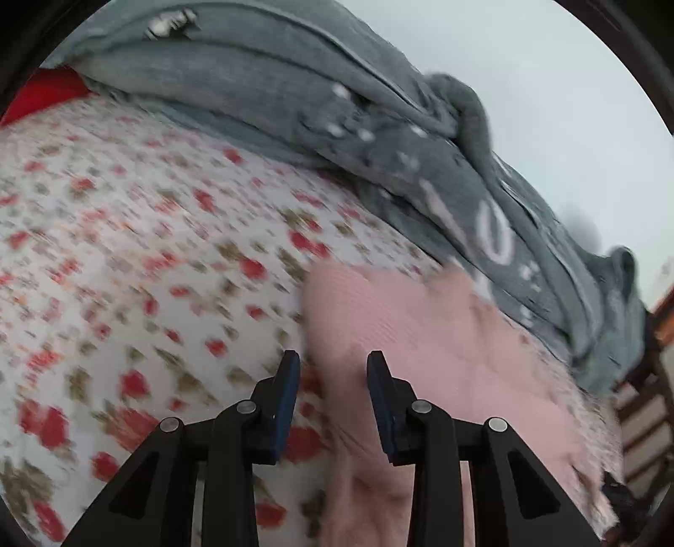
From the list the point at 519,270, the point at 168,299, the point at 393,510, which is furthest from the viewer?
the point at 519,270

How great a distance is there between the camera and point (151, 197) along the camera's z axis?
0.149 meters

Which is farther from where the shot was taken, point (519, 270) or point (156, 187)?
point (519, 270)

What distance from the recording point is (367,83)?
0.742 feet

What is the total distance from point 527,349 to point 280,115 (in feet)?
1.554

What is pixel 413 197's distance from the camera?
0.288 metres

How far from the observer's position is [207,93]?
0.707ft

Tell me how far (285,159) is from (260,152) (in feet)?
0.113

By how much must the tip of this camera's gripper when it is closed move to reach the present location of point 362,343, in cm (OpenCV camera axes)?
(1.7, -0.6, 1.4)

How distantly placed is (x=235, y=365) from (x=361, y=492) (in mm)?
86

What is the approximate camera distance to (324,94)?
224 mm

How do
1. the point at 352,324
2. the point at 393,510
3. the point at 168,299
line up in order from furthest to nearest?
1. the point at 352,324
2. the point at 168,299
3. the point at 393,510

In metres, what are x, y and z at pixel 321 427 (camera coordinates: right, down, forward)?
(-0.005, 0.067, 0.116)

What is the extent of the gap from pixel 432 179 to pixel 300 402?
0.267 m

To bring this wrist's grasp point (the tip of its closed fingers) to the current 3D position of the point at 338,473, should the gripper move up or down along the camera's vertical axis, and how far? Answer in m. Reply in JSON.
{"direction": "down", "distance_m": 0.048}

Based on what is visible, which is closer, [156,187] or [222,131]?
[156,187]

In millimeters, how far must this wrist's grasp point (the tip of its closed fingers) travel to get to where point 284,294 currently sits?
56

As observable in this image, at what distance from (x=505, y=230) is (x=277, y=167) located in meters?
0.312

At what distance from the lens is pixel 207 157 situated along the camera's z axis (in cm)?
22.8

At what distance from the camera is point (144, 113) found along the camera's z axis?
23.6cm

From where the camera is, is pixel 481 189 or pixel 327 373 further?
pixel 481 189

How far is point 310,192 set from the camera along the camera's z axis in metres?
0.279

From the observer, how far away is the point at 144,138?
0.199 metres

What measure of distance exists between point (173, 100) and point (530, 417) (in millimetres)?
593

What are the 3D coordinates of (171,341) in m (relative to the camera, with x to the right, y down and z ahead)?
(-0.075, 0.023, 0.103)

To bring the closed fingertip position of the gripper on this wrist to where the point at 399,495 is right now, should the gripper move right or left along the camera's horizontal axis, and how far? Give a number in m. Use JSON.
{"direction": "right", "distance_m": 0.032}

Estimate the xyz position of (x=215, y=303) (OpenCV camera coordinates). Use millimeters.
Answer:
(-63, 6, 130)
